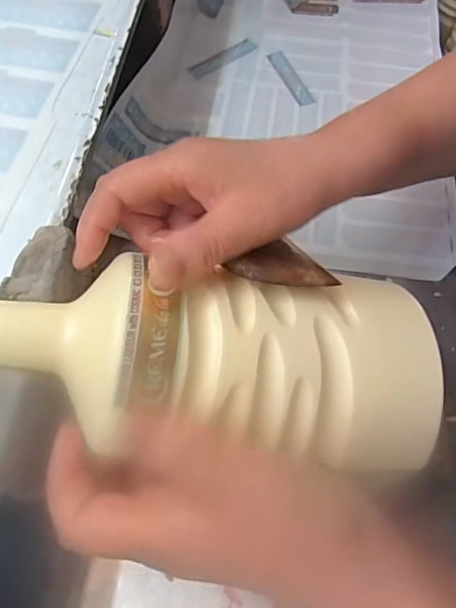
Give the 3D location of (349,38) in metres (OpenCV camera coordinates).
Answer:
(0.139, -0.306, 0.523)

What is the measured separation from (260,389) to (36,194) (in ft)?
0.58

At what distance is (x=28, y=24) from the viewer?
1.163ft

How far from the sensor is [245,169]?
0.24 m

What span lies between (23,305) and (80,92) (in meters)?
0.17

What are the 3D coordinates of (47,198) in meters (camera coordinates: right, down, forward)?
(-0.105, -0.066, 0.304)

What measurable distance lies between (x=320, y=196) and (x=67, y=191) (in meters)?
0.15

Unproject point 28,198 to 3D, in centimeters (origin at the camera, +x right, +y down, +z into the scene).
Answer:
(-11.5, -6.6, 30.4)

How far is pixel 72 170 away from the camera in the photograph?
31.1 cm

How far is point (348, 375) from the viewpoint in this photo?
0.843 feet

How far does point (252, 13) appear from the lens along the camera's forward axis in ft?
1.75

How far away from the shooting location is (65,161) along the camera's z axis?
1.029 ft

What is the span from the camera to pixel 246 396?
0.777 feet

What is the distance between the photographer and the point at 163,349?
23.0 cm

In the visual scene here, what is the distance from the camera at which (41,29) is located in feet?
1.16

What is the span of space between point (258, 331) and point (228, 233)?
0.157 ft
